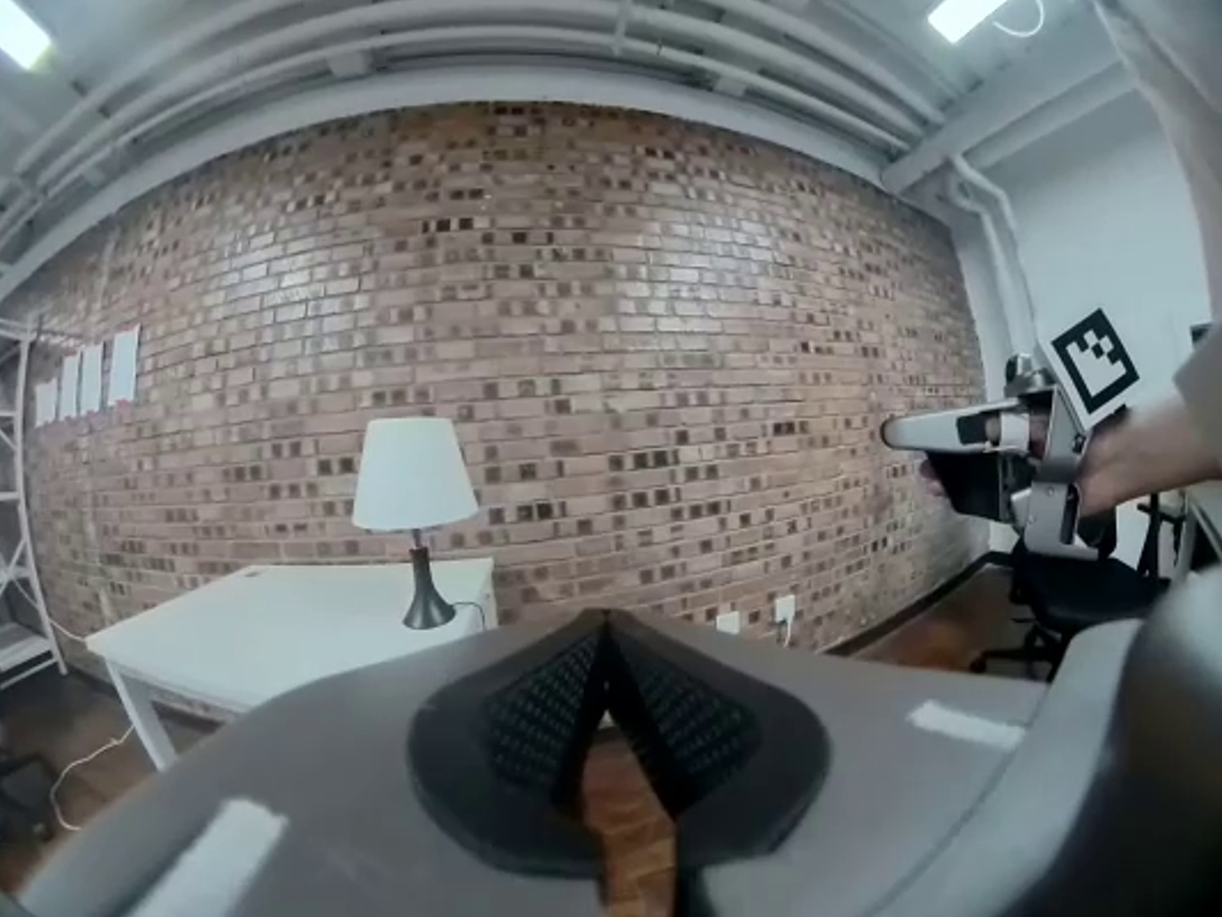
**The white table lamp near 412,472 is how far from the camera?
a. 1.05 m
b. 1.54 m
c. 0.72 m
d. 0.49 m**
d. 0.49 m

